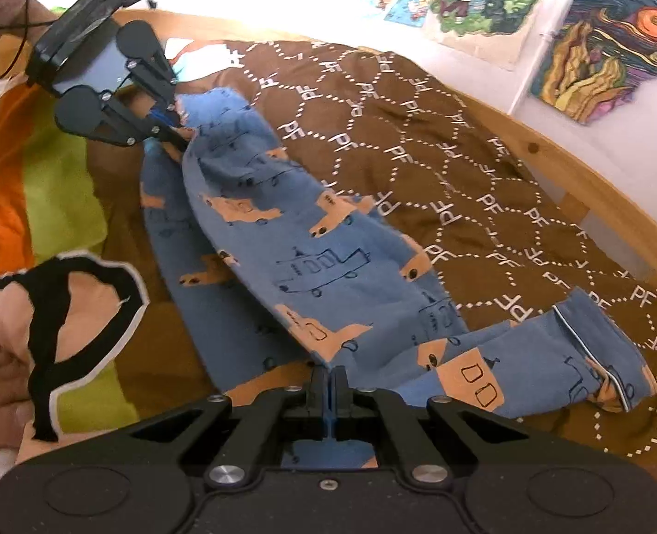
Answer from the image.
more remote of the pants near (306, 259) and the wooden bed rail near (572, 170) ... The wooden bed rail.
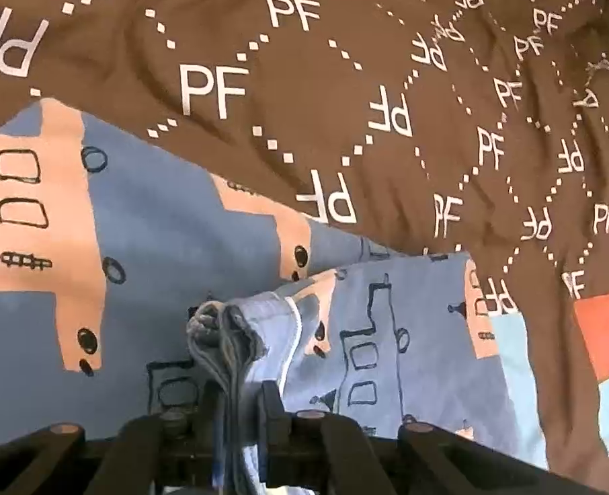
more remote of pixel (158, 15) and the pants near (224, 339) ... Pixel (158, 15).
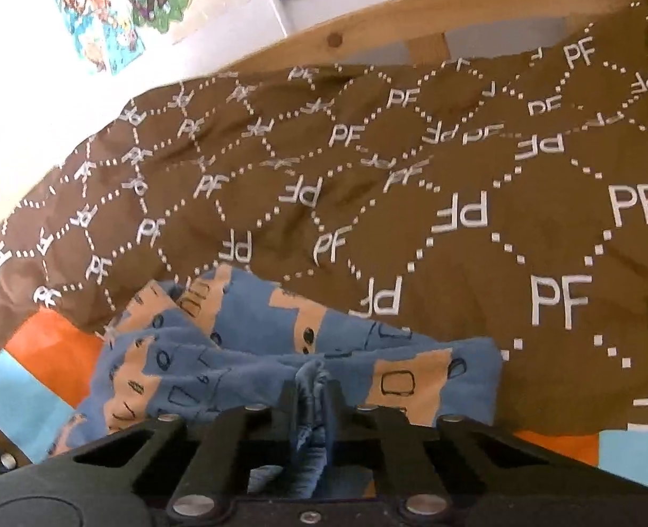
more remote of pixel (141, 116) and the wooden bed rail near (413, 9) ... Pixel (141, 116).
